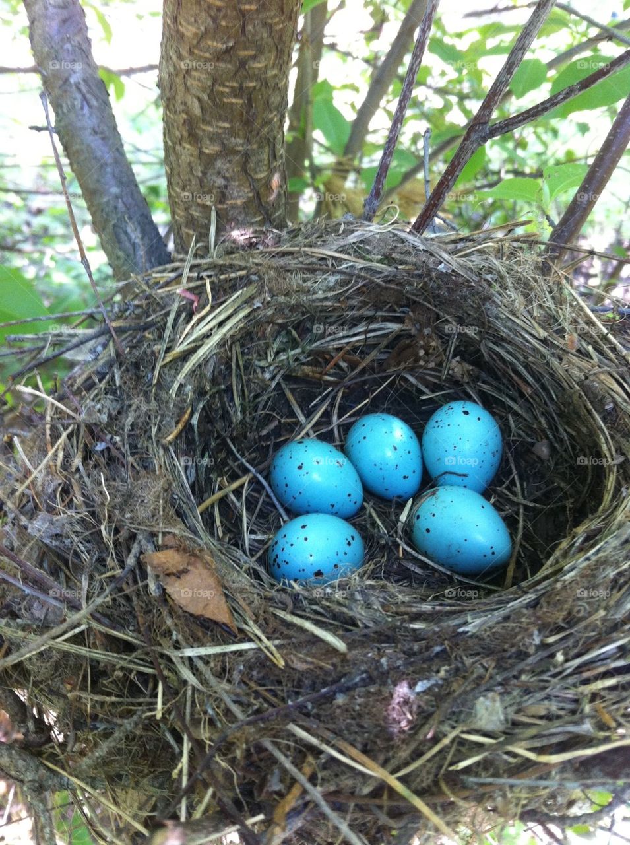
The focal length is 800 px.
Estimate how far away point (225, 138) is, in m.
0.227
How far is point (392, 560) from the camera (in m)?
0.257
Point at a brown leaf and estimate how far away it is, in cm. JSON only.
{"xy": [190, 581], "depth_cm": 19.8}
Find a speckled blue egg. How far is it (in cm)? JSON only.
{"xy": [316, 549], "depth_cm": 23.5}
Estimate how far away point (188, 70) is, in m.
0.215
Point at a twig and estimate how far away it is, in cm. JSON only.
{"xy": [72, 223], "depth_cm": 21.3}
